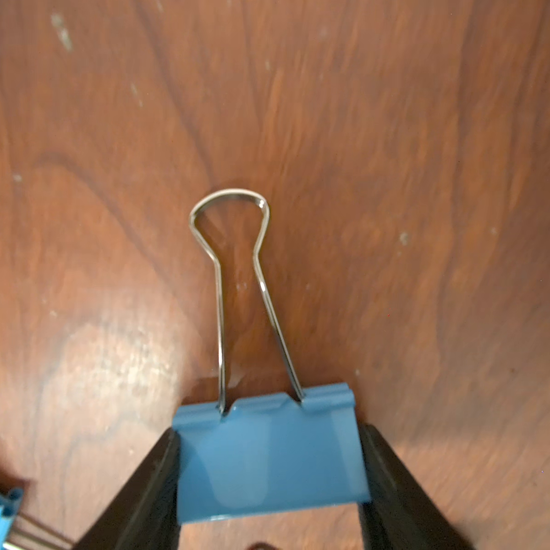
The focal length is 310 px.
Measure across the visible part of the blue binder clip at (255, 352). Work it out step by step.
Real size ≈ 7.4 cm
Edges: (236, 189), (274, 512)
Size in the image = √((274 − 236)² + (512 − 189)²) = 325 px
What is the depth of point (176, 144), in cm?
7.1
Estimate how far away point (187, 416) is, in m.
0.09
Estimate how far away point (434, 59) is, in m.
0.07
